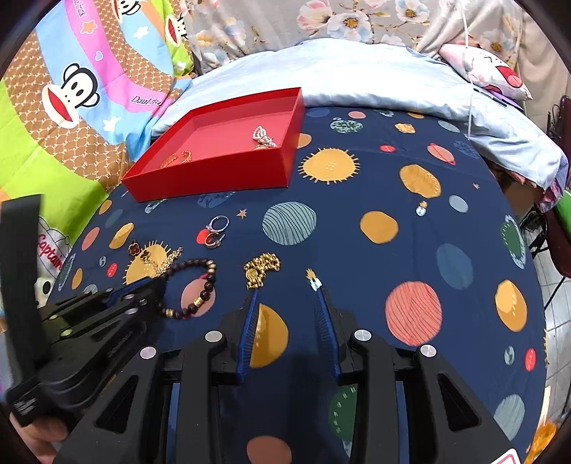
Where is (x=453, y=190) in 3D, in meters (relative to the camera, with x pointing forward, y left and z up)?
(0.195, -0.190, 0.057)

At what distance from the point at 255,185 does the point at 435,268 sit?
0.637 ft

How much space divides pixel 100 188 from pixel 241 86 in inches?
16.66

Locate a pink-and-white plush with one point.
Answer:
[489, 71]

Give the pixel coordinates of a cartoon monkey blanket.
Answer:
(82,93)

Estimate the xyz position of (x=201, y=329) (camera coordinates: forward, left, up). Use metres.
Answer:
(0.155, 0.067, -0.070)

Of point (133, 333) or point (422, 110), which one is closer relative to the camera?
point (133, 333)

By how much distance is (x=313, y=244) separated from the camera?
184 millimetres

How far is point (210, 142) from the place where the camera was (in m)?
0.35

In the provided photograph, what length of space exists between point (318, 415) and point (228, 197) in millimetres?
220

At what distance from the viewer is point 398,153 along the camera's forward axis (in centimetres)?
24.6

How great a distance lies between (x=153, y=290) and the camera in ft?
0.51

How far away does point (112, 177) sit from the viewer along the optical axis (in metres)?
0.36

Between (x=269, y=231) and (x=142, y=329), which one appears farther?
(x=269, y=231)

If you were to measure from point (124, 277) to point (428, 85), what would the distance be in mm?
708

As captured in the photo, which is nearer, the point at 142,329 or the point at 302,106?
the point at 142,329

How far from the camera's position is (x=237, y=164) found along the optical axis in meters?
0.21

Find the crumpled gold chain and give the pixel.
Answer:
[261,270]

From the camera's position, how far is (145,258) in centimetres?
21.2

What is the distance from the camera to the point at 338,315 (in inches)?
3.61

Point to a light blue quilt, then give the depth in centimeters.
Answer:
(357, 79), 39.1 centimeters
